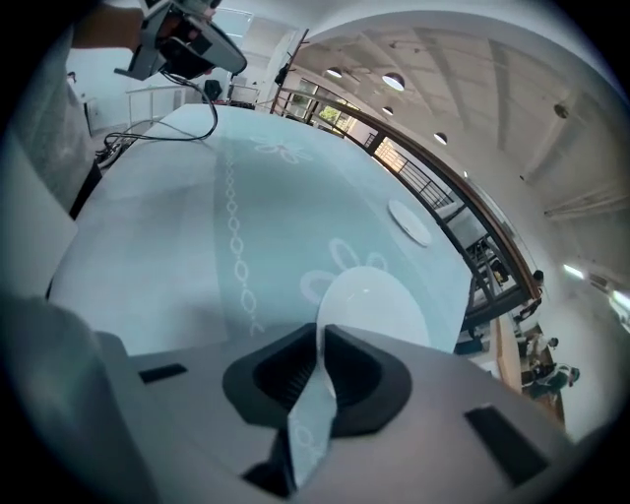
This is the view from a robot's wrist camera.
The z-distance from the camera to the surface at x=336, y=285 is 0.143 m.
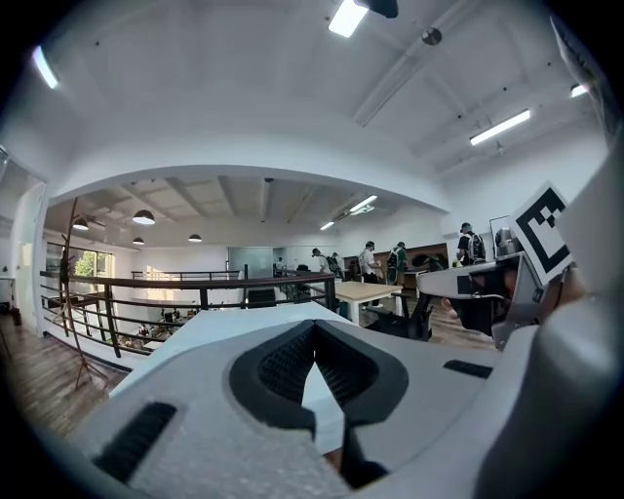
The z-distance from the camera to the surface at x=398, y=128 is 2.121 m.
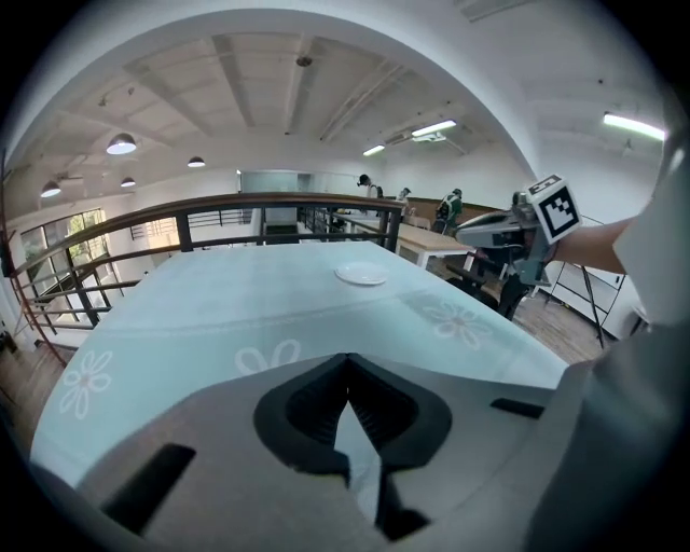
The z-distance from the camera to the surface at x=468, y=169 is 3.185 m.
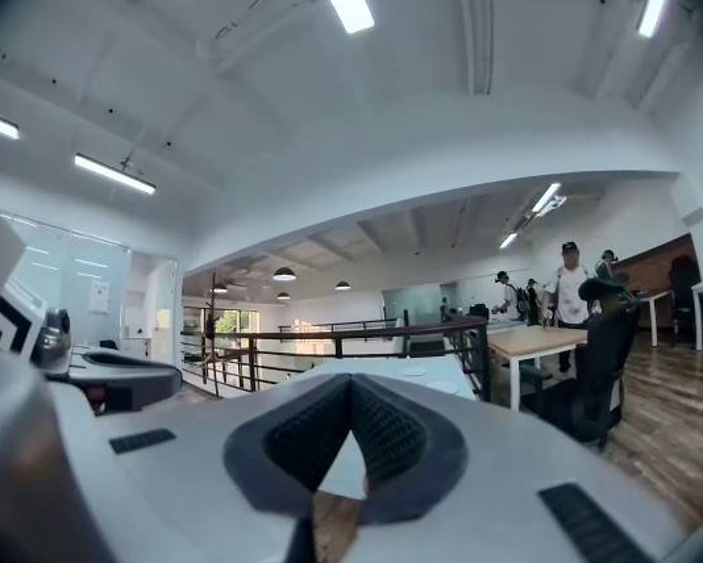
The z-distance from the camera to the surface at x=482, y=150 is 1.492 m.
